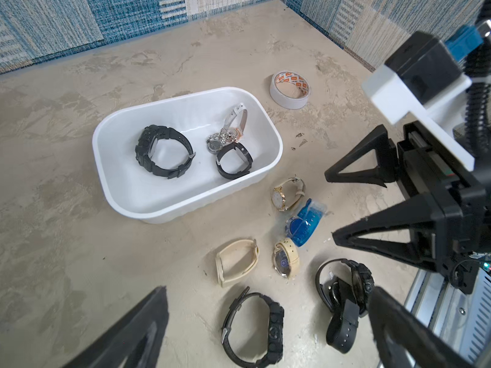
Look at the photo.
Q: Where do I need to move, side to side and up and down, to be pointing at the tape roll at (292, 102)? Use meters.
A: right: 0.049 m, up: 0.025 m
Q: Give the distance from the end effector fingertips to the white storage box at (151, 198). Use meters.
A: roughly 0.273 m
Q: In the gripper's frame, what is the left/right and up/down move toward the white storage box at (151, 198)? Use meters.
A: left: 0.174 m, down: 0.075 m
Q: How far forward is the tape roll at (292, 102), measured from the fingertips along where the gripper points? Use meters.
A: roughly 0.395 m
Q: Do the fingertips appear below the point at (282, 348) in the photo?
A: no
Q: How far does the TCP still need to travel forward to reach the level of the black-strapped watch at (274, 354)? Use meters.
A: roughly 0.055 m
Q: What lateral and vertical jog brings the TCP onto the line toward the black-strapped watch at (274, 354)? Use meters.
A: right: 0.005 m, down: 0.170 m
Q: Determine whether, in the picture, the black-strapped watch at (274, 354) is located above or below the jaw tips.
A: below
